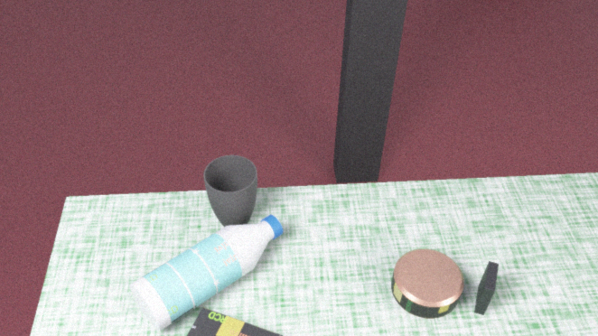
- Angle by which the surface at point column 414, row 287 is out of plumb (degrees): 90
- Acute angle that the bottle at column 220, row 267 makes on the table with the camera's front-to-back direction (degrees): 49
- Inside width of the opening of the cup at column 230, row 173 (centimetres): 6.4
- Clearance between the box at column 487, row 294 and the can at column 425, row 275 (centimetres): 2.1
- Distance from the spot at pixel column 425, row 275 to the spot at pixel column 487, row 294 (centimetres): 7.4
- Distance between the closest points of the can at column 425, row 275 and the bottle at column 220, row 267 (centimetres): 14.9
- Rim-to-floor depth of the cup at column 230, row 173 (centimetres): 8.2
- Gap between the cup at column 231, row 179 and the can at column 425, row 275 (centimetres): 19.9
